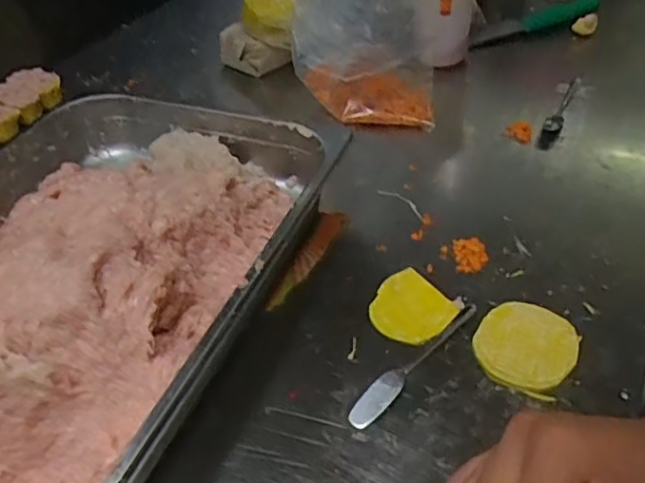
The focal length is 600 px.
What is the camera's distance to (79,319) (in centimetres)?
37.4

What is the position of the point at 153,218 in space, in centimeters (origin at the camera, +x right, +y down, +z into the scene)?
(-12.8, -1.8, 45.1)

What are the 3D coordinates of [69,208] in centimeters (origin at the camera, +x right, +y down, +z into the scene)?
(-19.7, -2.6, 46.5)

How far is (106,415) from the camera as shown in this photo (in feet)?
1.257

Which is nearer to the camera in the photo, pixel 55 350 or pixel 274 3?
pixel 55 350

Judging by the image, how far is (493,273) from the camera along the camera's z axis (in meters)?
0.498

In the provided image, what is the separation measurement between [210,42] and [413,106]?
38.4cm

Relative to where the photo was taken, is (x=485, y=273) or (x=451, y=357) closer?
(x=451, y=357)

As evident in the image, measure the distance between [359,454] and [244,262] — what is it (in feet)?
0.562

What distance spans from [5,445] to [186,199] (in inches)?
8.25

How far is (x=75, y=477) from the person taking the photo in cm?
37.8

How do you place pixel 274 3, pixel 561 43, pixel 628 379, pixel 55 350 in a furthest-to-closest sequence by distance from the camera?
pixel 561 43 → pixel 274 3 → pixel 628 379 → pixel 55 350

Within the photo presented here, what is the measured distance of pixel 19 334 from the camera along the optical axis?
0.376 metres

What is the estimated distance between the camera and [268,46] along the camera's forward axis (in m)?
0.766

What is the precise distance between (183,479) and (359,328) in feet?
0.559

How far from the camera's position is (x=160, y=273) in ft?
1.298

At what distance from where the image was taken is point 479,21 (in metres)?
0.829

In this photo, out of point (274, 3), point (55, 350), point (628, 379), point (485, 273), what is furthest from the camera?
point (274, 3)

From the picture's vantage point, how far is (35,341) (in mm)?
378

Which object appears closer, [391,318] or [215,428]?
[215,428]

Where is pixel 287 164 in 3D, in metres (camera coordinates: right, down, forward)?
(-0.035, -0.077, 0.595)

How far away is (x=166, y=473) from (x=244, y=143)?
12.96 inches

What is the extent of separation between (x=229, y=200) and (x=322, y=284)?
0.106m
